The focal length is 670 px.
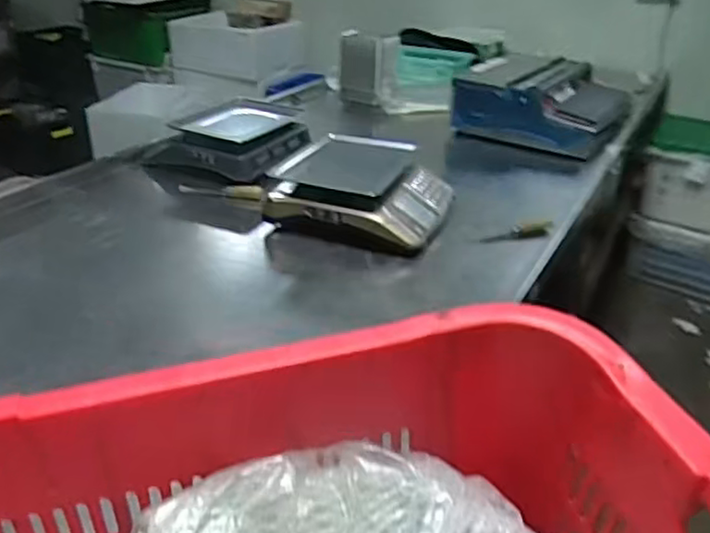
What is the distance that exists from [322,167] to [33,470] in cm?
111.7

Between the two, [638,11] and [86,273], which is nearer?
[86,273]

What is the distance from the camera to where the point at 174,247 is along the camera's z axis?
138.3 centimetres

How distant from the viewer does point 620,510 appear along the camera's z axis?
0.375 m

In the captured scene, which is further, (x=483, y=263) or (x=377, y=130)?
(x=377, y=130)

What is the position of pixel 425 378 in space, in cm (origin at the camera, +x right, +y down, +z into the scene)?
(4.5, 7.1, 42.9)

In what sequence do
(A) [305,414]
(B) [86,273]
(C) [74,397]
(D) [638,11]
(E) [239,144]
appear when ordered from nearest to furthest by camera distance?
(C) [74,397], (A) [305,414], (B) [86,273], (E) [239,144], (D) [638,11]

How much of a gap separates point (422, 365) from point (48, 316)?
909 mm

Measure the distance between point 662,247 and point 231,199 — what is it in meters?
1.734

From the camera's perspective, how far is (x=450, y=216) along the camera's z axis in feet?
4.907

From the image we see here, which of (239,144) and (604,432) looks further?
(239,144)

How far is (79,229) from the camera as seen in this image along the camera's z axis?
55.21 inches

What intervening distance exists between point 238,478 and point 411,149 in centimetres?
120.3

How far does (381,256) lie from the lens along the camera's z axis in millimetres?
1349

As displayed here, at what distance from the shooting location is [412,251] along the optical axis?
1.346 meters

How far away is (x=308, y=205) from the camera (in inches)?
53.56

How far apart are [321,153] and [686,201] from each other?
154.1cm

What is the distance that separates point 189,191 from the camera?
1558mm

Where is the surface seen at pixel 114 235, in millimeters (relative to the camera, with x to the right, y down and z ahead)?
(-502, -65, 1399)

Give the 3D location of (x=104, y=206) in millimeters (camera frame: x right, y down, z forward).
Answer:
(-559, -133, 1494)

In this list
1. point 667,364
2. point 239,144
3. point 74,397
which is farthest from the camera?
point 667,364

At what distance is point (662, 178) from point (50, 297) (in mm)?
2091

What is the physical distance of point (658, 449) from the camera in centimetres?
34.6
